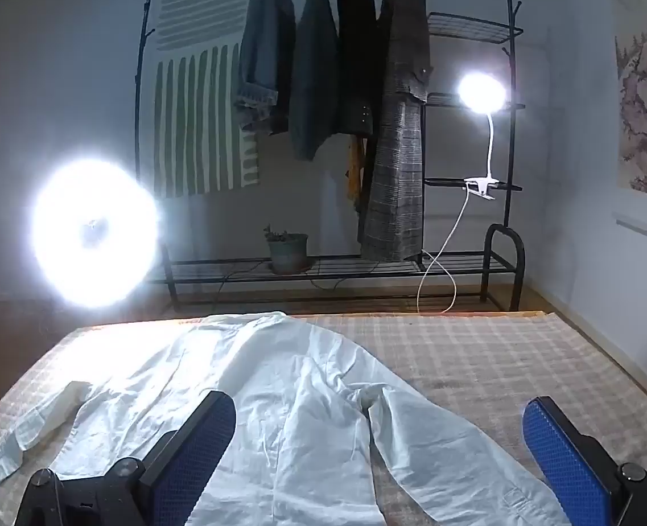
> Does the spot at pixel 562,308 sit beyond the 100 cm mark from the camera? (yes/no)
yes
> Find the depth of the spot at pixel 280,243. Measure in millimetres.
Its depth is about 1371 mm.
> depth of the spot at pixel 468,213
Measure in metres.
It's 1.733 m away.
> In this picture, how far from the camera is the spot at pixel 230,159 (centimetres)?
Approximately 129.1 cm.
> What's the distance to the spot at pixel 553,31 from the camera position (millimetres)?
Its depth is about 1259 mm.
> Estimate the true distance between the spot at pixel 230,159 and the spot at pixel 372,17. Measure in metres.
Close to 0.730 m.
